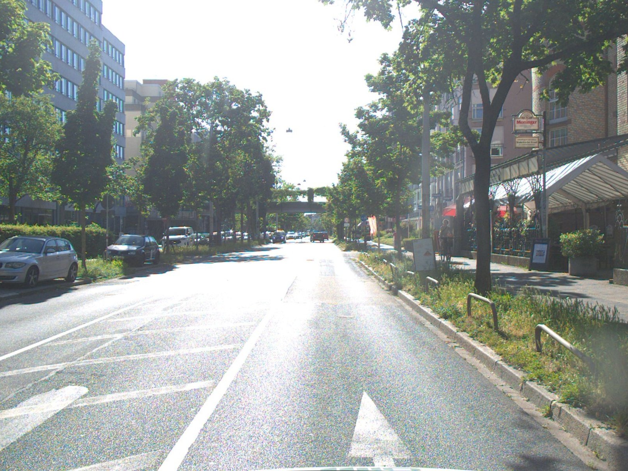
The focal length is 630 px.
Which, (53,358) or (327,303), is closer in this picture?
(53,358)

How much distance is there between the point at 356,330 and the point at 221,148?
148ft

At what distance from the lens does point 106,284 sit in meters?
20.9

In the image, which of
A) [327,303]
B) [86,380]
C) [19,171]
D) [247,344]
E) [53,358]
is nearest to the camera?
[86,380]

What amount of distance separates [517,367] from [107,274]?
65.0 feet

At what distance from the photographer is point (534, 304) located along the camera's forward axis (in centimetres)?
987

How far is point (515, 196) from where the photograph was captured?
23.6 m

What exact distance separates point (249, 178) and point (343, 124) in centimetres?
4274

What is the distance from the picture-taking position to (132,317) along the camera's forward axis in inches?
456

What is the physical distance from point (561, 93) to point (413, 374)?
7916 millimetres

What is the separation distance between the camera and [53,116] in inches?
1686

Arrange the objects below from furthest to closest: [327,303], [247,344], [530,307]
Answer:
[327,303] > [530,307] > [247,344]

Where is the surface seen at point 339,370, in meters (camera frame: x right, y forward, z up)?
(0.29, 7.24, -1.47)

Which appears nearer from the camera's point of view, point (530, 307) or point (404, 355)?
point (404, 355)

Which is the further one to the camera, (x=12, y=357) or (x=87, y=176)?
(x=87, y=176)

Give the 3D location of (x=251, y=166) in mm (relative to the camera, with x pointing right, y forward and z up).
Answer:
(-6599, 67502, 7009)

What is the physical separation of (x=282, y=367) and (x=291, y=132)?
43037 mm

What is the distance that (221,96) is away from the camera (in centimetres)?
5426

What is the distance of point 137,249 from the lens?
29.5 metres

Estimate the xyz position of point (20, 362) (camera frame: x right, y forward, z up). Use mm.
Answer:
(-3514, 7746, -1451)

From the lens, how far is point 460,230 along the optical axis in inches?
1258

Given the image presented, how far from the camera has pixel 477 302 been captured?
436 inches

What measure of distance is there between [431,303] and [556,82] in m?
5.05
